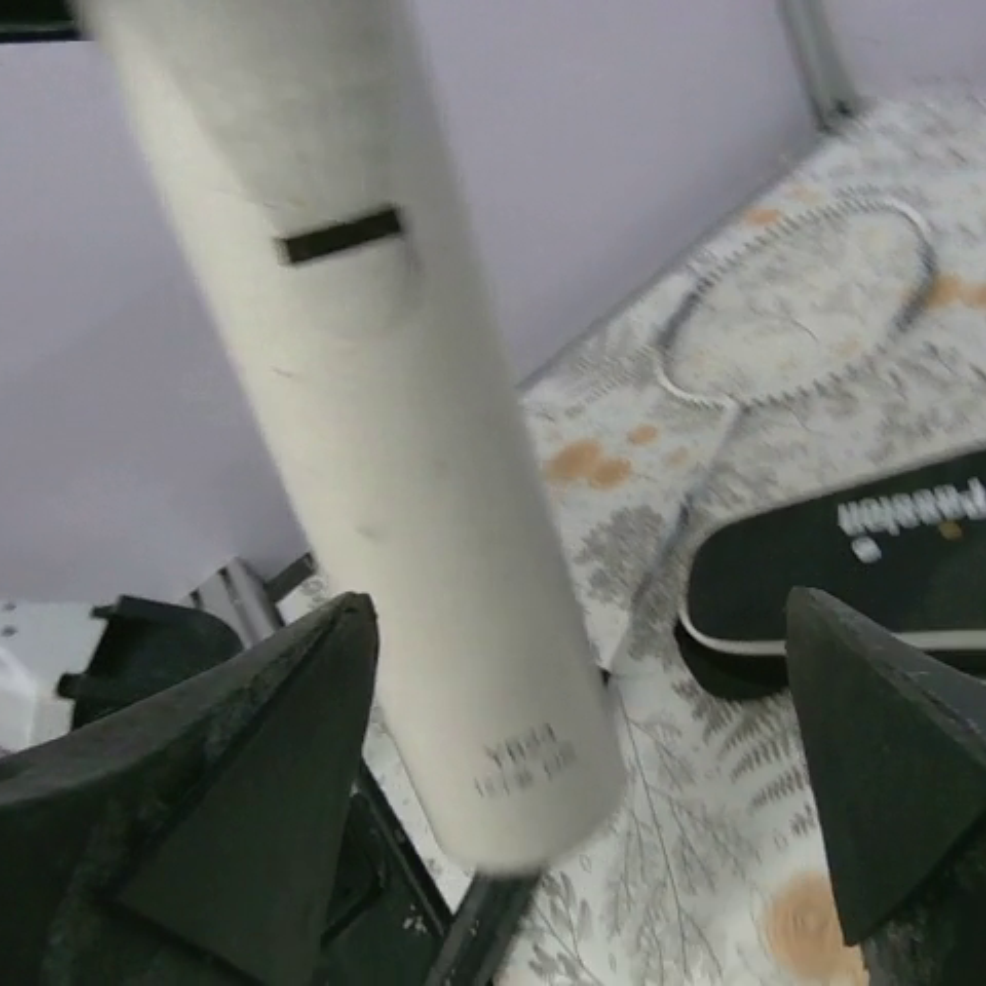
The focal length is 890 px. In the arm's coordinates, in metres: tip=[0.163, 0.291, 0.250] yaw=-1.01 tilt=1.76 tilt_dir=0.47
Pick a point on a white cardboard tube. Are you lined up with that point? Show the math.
White cardboard tube: at (288, 142)
Going straight down, the gripper lands: below the image
Gap right in the image ~ -0.025 m
Gap up in the image ~ 0.070 m
Image right, in the arm's axes = (cos(yaw), sin(yaw)) = (cos(-1.01), sin(-1.01)) = (0.532, -0.847)
Image up, in the arm's axes = (-sin(yaw), cos(yaw)) = (0.847, 0.532)
Move = gap right * image right + gap up * image up = -0.025 * (0.532, -0.847) + 0.070 * (0.847, 0.532) = (0.046, 0.058) m
New position = tip + move = (0.163, 0.291) + (0.046, 0.058) = (0.209, 0.349) m
Length of the move = sqrt(0.046**2 + 0.058**2) = 0.074 m
Lined up (within 0.02 m)? 0.074 >= 0.02, so no
